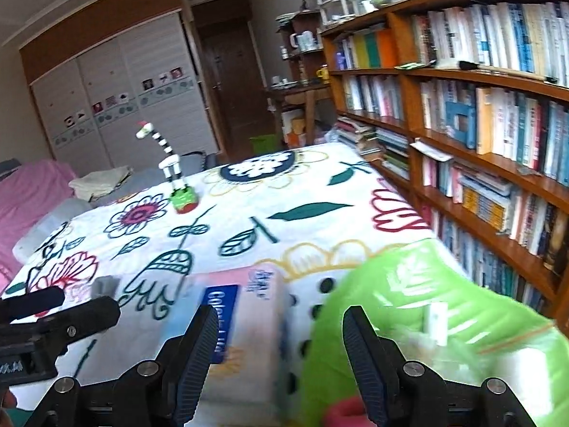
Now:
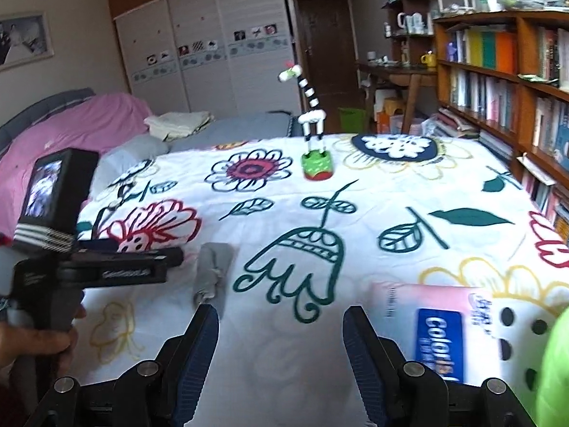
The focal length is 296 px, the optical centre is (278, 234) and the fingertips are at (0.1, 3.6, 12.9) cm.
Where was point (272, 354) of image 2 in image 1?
[136, 345]
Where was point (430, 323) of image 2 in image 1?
[212, 295]
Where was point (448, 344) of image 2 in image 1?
[221, 309]
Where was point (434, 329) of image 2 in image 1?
[213, 299]
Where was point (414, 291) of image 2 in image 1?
[207, 277]
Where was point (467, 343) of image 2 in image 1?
[238, 307]
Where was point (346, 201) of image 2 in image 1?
[202, 224]
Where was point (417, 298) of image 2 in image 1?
[209, 281]
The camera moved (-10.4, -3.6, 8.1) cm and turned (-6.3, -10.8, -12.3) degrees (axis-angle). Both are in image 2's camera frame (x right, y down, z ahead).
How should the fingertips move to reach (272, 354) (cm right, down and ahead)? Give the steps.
Match in image 1: (136, 345)
Lens distortion: too large to triangulate
Depth by eye ≈ 21.1 cm
Right of the camera ≈ -0.5 cm
Down from the camera ≈ 9.0 cm
From the fingertips = (right, down, depth) − fingertips = (-0.5, 9.0, 21.1) − (0.1, 3.6, 12.9) = (-0.6, 5.4, 8.2) cm
Is that point where the fingertips would close? no
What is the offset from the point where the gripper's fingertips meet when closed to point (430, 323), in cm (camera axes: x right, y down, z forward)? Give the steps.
Match in image 1: (212, 295)
Lens distortion: too large to triangulate
Depth by eye ≈ 15.1 cm
Right of the camera ≈ 8.9 cm
Down from the camera ≈ 5.2 cm
From the fingertips = (right, down, depth) − fingertips = (8.9, 5.2, 15.1) − (0.1, 3.6, 12.9) = (8.8, 1.6, 2.2) cm
Is that point where the fingertips would close? no
